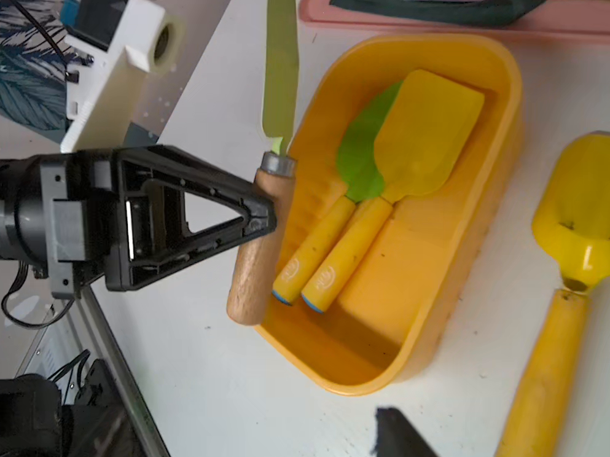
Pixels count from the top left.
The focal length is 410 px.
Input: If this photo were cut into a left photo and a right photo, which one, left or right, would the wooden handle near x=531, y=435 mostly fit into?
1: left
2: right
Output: 2
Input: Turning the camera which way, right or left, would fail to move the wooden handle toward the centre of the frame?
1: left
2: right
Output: 1
